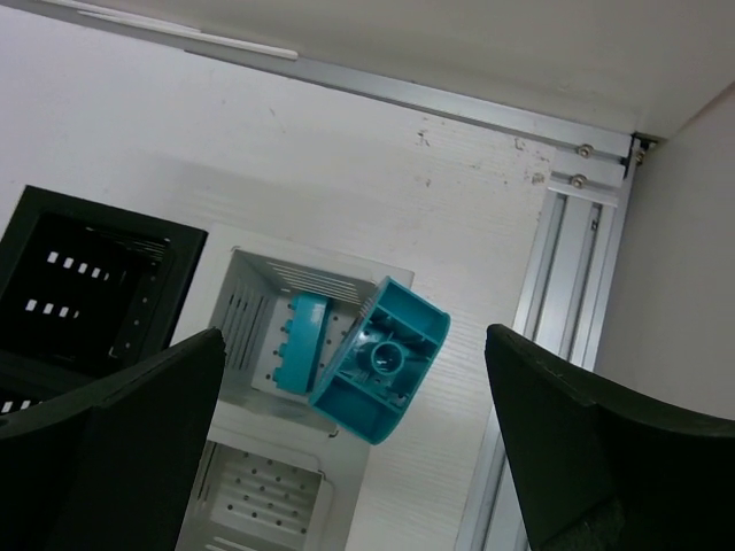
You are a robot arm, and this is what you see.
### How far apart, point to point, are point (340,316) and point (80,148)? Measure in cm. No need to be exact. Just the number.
28

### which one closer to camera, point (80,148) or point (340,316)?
point (340,316)

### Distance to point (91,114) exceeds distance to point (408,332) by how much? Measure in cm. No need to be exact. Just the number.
22

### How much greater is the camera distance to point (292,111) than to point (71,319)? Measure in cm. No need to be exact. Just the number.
11

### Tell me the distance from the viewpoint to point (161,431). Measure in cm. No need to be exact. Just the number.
10

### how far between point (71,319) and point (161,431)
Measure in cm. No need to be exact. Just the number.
23

